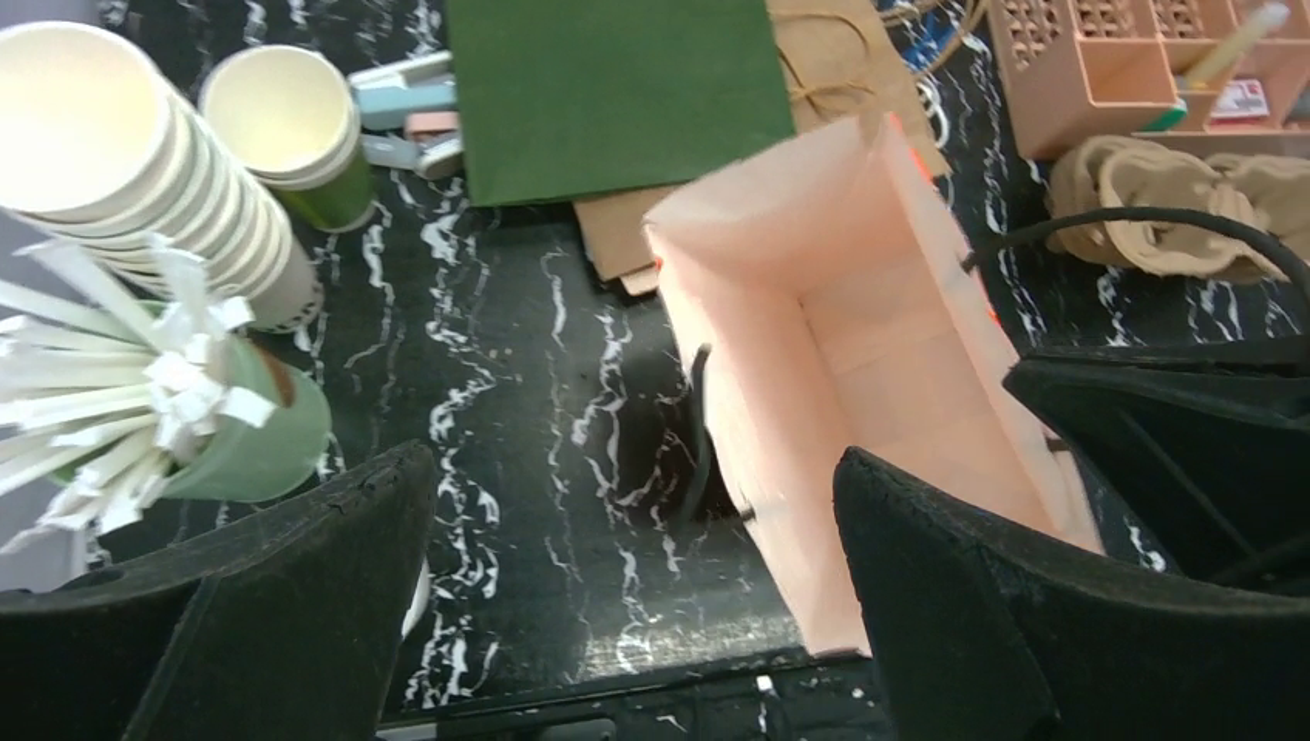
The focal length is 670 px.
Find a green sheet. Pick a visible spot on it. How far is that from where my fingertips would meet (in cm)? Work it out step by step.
Where the fingertips would meet: pixel (632, 456), depth ≈ 14.9 cm
Green sheet: pixel (624, 91), depth ≈ 54.0 cm
Forward = object depth - fingertip depth = 54.0 - 14.9 = 39.1 cm
Right of the fingertips ≈ -1.2 cm
Down from the fingertips ≈ -24.9 cm
Straight-line distance = √(forward² + right² + down²) = √(39.1² + (-1.2)² + (-24.9)²) = 46.4 cm
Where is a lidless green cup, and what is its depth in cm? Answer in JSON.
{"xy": [280, 111], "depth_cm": 41.6}
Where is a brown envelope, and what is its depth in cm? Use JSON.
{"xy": [830, 68], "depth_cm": 57.3}
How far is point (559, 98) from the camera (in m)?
0.53
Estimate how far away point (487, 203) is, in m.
0.51
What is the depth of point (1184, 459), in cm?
18.6
